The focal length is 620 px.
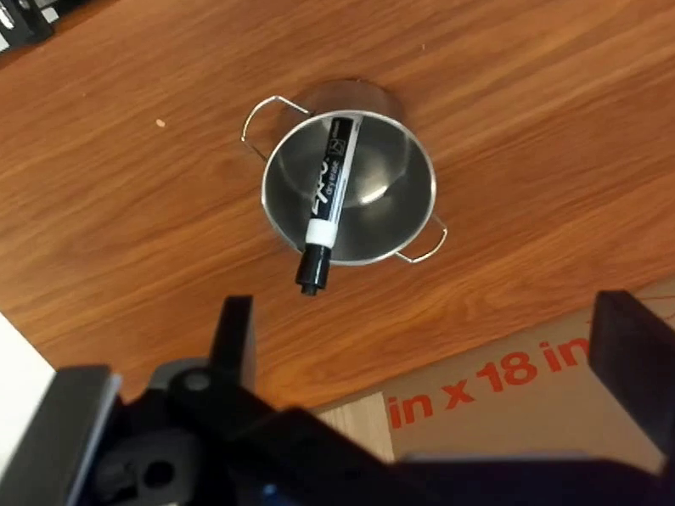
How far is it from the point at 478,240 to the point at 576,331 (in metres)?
0.11

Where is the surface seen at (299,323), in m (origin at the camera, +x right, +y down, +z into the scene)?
(-0.030, 0.054, 0.478)

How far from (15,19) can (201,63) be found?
3.96 inches

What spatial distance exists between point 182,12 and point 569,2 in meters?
0.22

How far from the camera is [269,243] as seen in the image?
1.438 feet

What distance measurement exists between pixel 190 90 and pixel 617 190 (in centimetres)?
28.9

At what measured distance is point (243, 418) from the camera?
0.10 meters

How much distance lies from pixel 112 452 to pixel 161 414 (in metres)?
0.01

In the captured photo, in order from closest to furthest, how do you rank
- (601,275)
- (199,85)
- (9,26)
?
(9,26), (199,85), (601,275)

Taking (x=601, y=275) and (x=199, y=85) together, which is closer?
(x=199, y=85)

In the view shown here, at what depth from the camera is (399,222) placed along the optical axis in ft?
1.24

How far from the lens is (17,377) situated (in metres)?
1.38

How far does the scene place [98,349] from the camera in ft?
1.58

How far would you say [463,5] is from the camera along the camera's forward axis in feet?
1.17

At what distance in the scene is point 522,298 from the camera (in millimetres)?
473

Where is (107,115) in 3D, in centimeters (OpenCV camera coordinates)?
(-14.3, -8.6, 38.3)

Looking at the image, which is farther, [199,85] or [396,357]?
[396,357]

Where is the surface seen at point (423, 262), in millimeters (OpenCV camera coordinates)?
(62, 7, 452)

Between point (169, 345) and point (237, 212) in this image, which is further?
point (169, 345)

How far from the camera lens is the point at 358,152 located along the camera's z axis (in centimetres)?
39.7

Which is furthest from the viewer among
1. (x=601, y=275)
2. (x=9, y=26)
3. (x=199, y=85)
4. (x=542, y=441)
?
(x=601, y=275)

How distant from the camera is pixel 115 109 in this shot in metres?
0.38

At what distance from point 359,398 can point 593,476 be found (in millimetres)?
427
